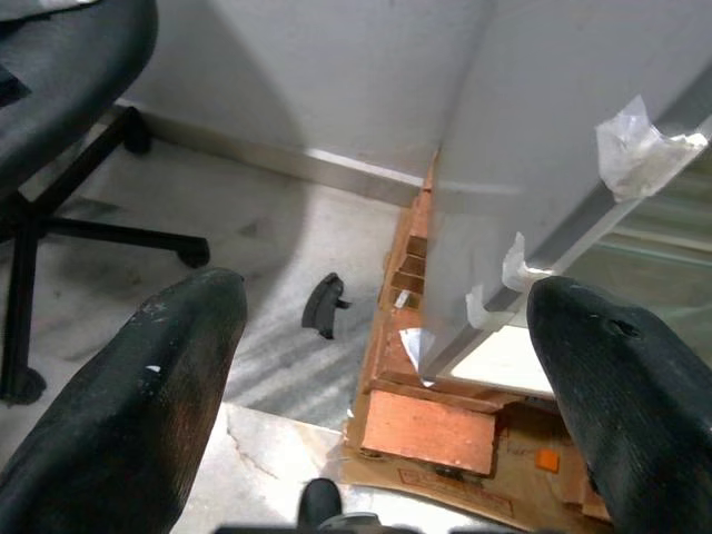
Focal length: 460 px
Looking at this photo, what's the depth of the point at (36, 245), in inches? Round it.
31 inches
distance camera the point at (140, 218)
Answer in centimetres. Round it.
89 centimetres
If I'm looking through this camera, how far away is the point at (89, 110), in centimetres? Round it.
47 centimetres
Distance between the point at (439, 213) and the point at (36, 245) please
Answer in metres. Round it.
0.70 metres
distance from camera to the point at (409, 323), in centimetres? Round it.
65 centimetres
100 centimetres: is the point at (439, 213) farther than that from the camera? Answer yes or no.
no
